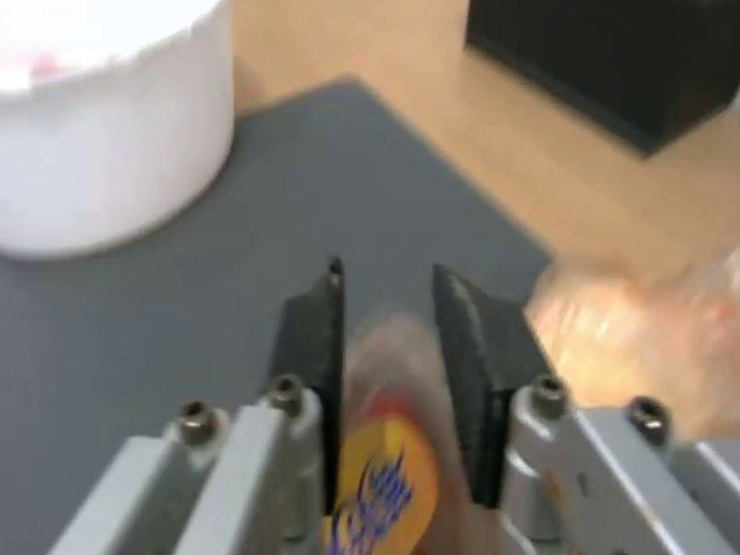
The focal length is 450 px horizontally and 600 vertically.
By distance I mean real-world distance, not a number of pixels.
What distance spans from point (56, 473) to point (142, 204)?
0.126 m

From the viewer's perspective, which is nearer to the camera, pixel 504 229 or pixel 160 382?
pixel 160 382

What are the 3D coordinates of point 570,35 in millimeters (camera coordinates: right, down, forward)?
(160, -145, 369)

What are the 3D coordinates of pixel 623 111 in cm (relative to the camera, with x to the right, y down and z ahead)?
(19.0, -9.3, 34.6)

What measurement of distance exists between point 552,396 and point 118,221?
0.845 ft

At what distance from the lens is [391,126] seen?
0.339 m

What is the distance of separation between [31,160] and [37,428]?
0.341ft

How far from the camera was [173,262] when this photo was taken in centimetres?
25.5

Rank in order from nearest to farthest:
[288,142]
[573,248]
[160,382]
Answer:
[160,382] → [573,248] → [288,142]

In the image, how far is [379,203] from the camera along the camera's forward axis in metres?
0.286

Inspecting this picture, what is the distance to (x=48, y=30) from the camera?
35.3cm

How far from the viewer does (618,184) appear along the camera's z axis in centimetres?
30.0

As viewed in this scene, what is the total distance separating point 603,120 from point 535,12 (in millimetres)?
97

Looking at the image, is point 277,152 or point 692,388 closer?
point 692,388

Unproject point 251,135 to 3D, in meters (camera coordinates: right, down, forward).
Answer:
(-0.088, -0.079, 0.333)

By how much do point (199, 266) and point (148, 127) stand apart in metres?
0.064

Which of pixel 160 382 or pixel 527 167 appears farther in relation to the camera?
pixel 527 167

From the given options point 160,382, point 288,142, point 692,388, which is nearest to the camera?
point 692,388

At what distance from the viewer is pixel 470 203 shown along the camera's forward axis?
0.938ft

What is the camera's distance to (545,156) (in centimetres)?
31.8

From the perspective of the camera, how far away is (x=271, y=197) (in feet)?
0.950

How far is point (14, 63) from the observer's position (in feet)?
1.107

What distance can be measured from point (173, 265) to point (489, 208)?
19.0cm
